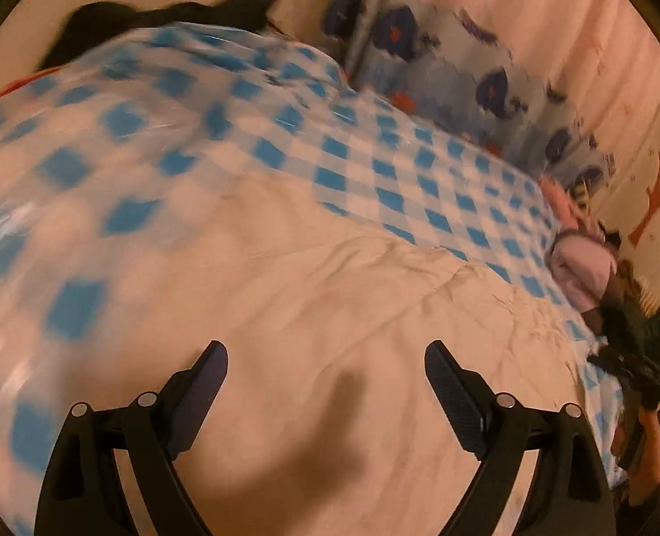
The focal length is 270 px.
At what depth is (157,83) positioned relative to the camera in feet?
0.90

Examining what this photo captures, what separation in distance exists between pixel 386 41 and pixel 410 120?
13.96 inches

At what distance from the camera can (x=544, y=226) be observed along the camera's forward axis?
0.70 metres

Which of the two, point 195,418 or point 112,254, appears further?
point 112,254

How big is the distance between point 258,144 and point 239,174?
0.09 metres

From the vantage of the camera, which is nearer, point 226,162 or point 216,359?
point 216,359

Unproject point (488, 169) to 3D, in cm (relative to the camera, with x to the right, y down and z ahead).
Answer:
(49.4, -30.8, 70.6)

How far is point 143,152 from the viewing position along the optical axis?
0.843ft

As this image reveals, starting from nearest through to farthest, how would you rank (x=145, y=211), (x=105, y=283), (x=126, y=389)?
(x=126, y=389) < (x=105, y=283) < (x=145, y=211)

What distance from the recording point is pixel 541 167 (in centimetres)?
89.6

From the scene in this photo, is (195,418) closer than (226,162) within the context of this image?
Yes

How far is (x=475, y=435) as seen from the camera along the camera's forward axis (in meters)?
0.07

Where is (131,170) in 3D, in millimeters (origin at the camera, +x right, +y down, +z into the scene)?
(-229, -115, 240)

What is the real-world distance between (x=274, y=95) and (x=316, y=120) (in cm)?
10.8

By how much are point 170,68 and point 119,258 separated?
33.2cm

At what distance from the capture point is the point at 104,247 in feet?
0.61

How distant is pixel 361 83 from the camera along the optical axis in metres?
0.79

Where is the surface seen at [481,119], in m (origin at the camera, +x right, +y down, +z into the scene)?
(0.626, -0.611, 0.873)

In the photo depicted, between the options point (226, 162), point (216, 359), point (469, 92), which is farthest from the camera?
point (469, 92)

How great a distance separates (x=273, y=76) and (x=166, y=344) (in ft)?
1.76

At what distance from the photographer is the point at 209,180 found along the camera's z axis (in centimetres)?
30.7

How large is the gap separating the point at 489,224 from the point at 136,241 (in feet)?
2.21

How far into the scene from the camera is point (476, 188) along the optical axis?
25.33 inches
